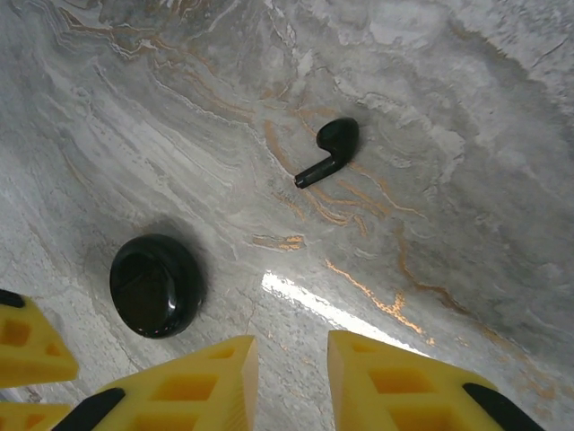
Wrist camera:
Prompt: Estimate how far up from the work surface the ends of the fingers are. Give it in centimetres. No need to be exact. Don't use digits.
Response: Five centimetres.

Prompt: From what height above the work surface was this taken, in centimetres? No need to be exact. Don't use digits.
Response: Thirteen centimetres.

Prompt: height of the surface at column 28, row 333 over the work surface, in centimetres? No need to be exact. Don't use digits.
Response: Five centimetres.

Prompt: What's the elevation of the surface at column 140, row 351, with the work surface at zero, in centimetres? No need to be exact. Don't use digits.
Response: Zero centimetres.

